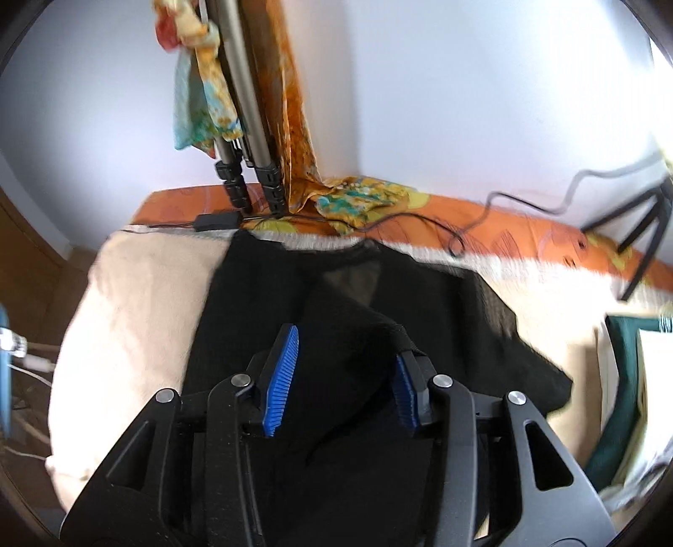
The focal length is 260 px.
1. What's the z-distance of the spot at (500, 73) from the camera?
13.6cm
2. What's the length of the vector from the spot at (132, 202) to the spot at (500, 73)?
66.0cm
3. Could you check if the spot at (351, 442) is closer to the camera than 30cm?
Yes
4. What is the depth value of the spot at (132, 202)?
43.0cm
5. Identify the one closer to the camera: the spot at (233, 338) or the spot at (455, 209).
The spot at (233, 338)
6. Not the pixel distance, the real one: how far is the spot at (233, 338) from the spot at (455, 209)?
25.6cm
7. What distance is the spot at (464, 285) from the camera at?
19.2cm
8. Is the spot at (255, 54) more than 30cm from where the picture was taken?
No
